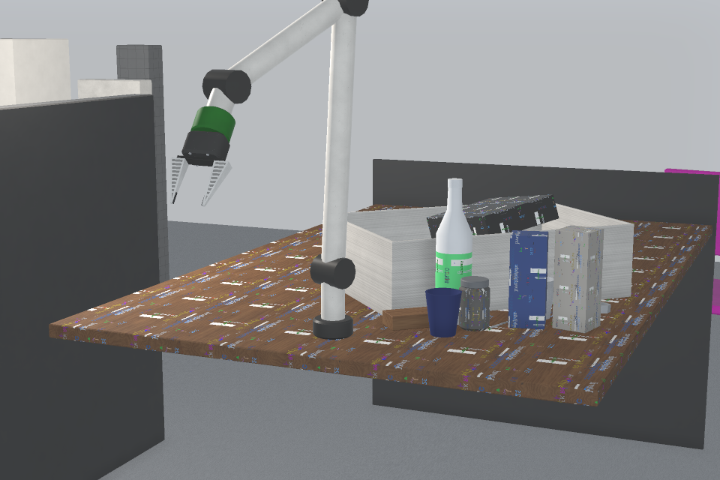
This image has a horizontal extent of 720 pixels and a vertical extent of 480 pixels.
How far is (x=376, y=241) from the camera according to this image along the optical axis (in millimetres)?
2446

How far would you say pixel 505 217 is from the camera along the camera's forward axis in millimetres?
2519

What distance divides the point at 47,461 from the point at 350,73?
1643 mm

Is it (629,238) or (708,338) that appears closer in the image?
(629,238)

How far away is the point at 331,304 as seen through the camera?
2.253 m

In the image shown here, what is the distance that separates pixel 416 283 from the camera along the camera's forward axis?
2405mm

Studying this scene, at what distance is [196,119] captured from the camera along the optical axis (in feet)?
6.691

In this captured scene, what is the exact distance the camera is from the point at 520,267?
2.314m

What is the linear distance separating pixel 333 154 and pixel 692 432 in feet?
6.695

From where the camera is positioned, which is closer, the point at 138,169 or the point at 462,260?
the point at 462,260

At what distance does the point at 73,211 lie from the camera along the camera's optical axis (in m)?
3.244

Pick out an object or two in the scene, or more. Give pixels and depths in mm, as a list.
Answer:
- cup (443,310): 2250 mm

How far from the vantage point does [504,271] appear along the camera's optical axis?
97.61 inches

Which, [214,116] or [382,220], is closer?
[214,116]

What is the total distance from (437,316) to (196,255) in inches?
188.73

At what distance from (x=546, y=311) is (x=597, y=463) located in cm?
135.4

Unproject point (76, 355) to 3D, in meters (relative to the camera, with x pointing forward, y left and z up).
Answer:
(3.305, 0.827, -0.338)

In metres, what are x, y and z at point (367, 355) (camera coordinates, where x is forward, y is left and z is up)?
(2.145, -0.013, -0.218)
